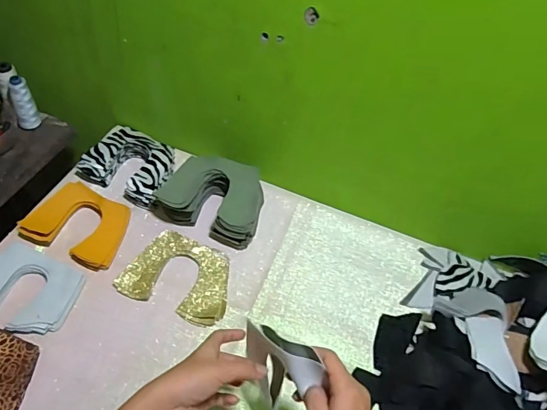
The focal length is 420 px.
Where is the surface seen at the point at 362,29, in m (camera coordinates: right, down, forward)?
(0.114, -0.233, 0.585)

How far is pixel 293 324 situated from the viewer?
2.177ft

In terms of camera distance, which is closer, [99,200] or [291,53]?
[291,53]

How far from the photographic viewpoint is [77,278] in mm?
630

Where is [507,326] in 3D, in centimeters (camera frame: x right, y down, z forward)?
(32.9, 17.5, 66.5)

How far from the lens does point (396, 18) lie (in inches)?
22.10

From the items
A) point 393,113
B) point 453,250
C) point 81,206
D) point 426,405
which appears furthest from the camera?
point 453,250

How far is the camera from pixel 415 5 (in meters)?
0.55

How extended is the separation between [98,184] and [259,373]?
49.3 cm

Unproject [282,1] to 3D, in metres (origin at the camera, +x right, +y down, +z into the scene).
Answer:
(0.009, -0.283, 0.597)

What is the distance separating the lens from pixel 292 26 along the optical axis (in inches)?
24.09

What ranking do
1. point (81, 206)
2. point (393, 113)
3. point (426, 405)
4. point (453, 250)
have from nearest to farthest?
point (426, 405), point (393, 113), point (81, 206), point (453, 250)

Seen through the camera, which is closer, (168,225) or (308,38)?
(308,38)

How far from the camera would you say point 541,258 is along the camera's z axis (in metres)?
0.72

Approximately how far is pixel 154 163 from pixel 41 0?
0.38 metres

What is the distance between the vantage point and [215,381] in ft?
1.34

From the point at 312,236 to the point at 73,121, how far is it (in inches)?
24.69

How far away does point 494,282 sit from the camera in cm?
75.4

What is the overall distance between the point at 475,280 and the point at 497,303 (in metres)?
0.06

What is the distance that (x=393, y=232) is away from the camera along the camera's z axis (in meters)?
0.81

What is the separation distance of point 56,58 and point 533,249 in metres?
0.95

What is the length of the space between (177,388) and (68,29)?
0.72m

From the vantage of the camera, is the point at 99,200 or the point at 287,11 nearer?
the point at 287,11
